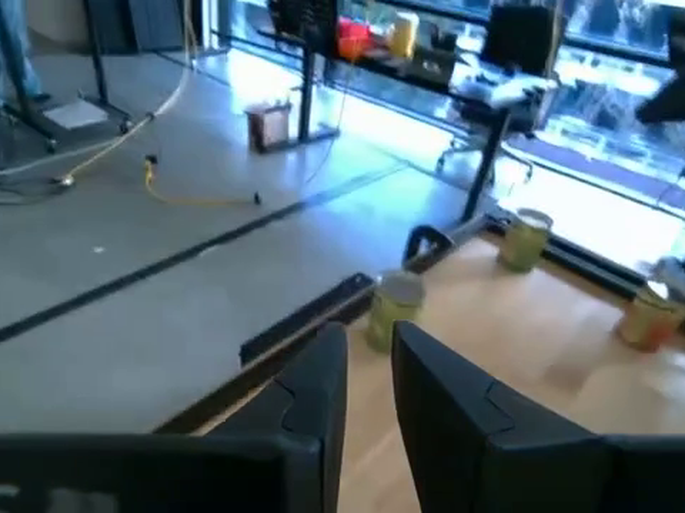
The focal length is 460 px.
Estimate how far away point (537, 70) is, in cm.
279.3
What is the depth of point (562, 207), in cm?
283.8
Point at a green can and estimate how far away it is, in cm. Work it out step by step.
Position in the image: (531, 227)
Edges: (511, 269), (539, 211)
Apparent span = sqrt((539 - 511)**2 + (269 - 211)**2) = 64 px
True span ~ 11.2 cm
Distance = focal length * true span / apparent span = 460 * 11.2 / 64 = 80.5 cm
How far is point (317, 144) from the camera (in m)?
3.337
